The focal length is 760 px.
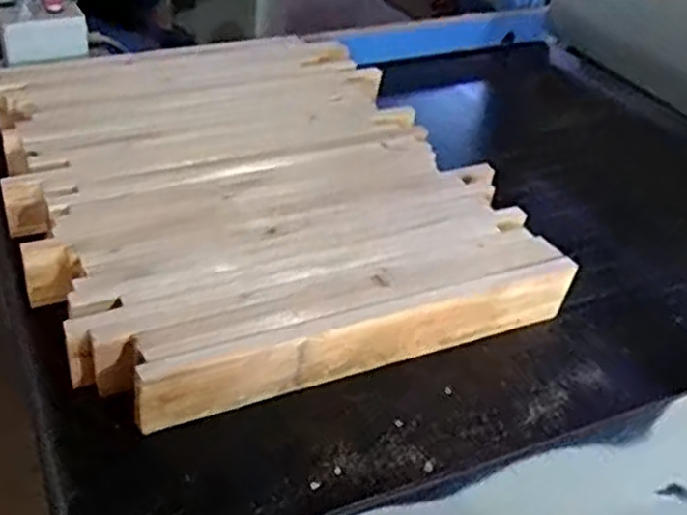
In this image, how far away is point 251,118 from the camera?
1.038 metres

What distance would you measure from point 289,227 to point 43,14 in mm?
567

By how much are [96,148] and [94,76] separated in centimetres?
20.0

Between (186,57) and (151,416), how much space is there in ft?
2.165

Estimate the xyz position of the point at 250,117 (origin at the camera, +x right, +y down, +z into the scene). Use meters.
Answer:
(-0.129, -0.195, 1.038)

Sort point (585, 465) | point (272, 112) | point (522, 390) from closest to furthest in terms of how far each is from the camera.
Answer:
point (585, 465)
point (522, 390)
point (272, 112)

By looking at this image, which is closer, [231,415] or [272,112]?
[231,415]

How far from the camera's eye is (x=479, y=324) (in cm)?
84.6

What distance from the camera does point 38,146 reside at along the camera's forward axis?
3.009ft

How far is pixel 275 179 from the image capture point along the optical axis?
3.044ft

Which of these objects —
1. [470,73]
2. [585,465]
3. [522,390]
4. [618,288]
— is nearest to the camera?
[585,465]

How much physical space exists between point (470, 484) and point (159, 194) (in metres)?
0.458

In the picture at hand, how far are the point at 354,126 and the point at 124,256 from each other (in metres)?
0.416

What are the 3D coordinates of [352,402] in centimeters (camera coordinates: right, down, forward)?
(0.7, 14.2, 76.1)

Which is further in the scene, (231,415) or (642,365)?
(642,365)

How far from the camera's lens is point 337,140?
3.393ft

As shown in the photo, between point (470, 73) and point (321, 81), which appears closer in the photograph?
point (321, 81)

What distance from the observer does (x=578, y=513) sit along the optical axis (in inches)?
27.33

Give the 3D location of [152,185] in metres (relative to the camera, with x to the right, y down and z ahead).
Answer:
(-0.229, -0.086, 0.883)

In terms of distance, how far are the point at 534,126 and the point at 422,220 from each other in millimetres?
535

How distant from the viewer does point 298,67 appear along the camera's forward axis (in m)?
1.161

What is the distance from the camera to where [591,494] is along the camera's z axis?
70.9 centimetres

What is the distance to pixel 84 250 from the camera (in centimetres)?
77.7
